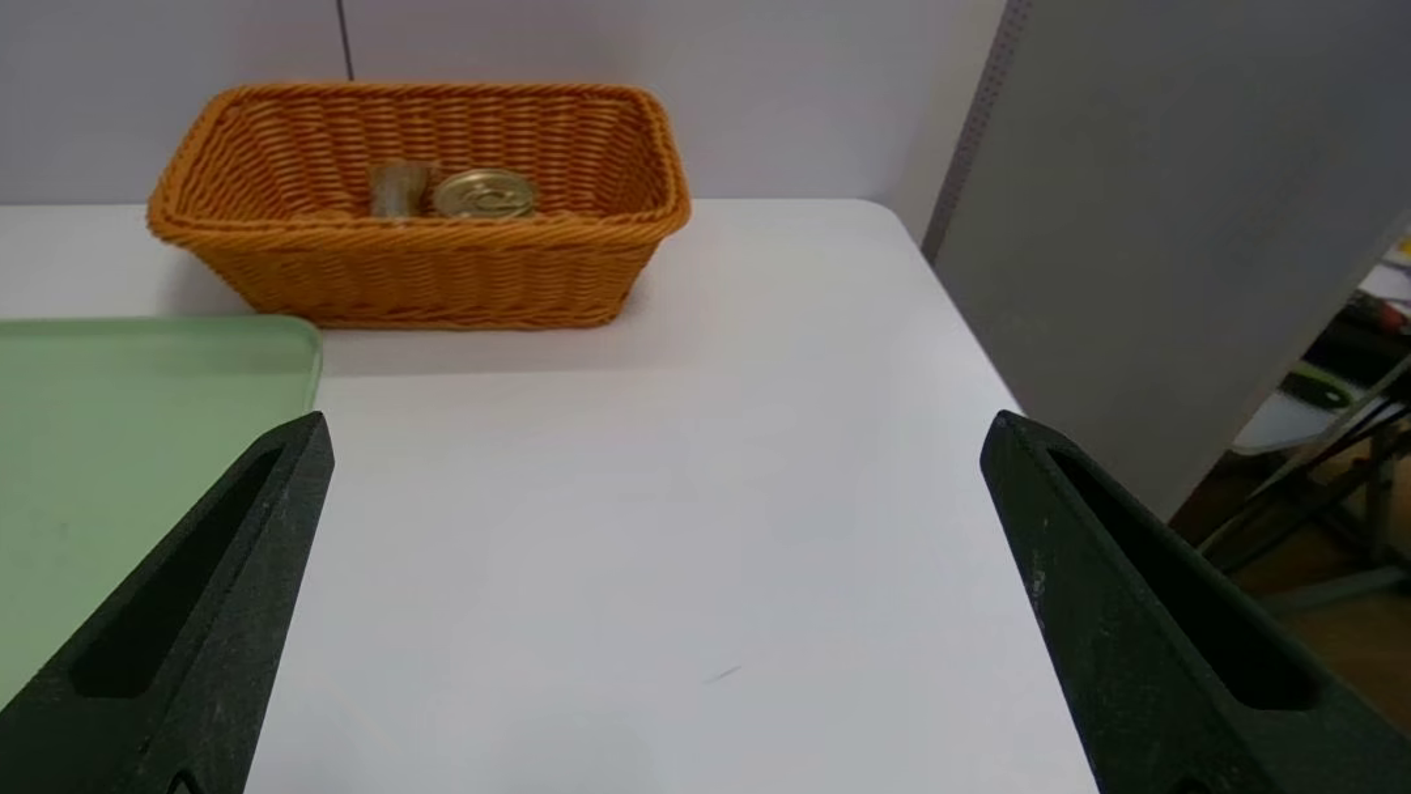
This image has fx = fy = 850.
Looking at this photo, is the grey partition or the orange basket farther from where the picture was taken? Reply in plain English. It's the grey partition.
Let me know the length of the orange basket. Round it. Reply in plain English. I make the orange basket about 11 in.
